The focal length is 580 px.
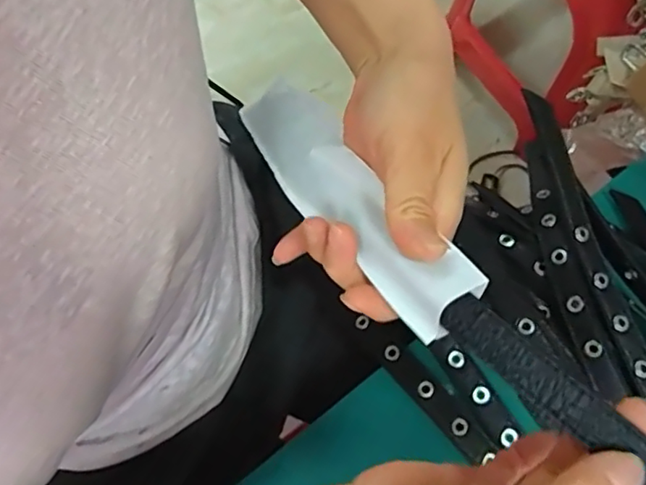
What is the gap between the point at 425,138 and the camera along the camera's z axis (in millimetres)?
247

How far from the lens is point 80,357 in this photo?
0.266m

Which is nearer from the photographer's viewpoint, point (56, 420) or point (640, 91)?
point (56, 420)

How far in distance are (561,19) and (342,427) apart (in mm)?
1080

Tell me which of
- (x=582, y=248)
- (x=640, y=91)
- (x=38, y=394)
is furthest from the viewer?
(x=640, y=91)

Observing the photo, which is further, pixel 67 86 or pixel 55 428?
pixel 55 428

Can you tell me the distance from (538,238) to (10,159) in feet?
1.004

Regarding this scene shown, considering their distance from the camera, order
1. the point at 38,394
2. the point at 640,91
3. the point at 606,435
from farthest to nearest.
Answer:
the point at 640,91 > the point at 38,394 > the point at 606,435

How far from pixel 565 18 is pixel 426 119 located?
1.088 metres

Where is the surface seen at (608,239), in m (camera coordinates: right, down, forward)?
(0.184, -0.002, 0.358)

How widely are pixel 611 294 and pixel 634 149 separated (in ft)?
0.388

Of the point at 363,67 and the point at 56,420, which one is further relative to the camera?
the point at 363,67

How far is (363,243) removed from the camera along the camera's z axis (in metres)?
0.272

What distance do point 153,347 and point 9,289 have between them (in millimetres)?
149

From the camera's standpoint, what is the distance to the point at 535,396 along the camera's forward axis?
228 millimetres

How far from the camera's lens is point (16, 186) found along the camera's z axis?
0.223 metres

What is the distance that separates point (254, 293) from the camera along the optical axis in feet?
1.536

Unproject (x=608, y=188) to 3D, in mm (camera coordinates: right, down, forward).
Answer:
(202, -38, 392)

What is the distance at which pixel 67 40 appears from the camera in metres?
0.218

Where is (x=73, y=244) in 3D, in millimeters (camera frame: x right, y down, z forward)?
(-102, 1, 247)

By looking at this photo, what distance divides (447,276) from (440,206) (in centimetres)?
3.4

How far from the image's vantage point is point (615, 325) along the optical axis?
0.348 m

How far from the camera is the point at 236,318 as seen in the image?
0.451m
